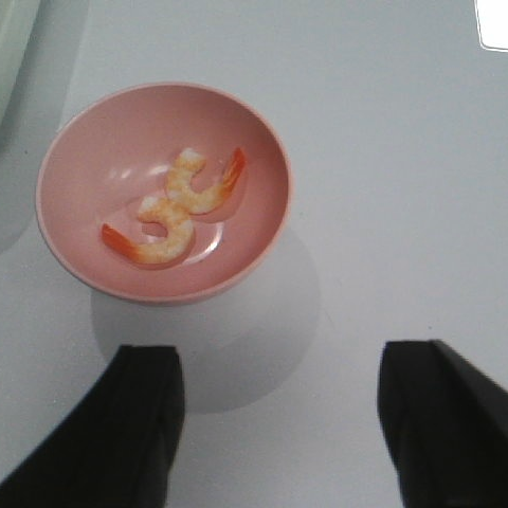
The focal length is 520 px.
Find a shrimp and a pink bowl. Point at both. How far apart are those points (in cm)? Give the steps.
Shrimp: at (191, 163), depth ~ 32.8 cm
Pink bowl: at (110, 156), depth ~ 31.3 cm
Difference in the image plane ~ 4.6 cm
Depth difference = 32.8 - 31.3 = 1.5 cm
Total distance = sqrt(difference in the image plane**2 + depth difference**2) = sqrt(4.6**2 + 1.5**2) = 4.8 cm
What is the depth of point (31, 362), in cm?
29.4
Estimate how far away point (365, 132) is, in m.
0.372
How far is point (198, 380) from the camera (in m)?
0.296
